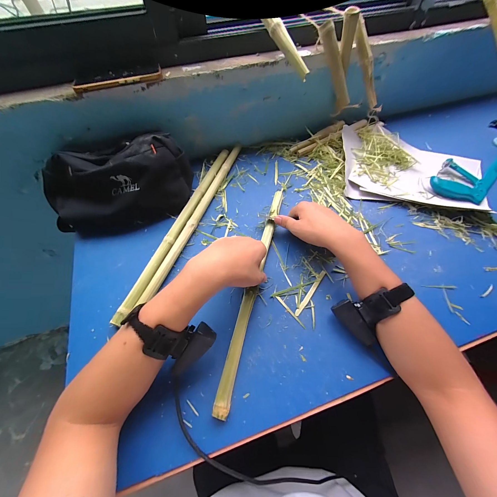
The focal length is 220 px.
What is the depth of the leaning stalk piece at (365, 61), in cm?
50.3
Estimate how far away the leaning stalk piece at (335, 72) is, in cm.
49.1
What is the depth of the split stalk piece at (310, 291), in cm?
39.0
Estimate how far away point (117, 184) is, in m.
0.388
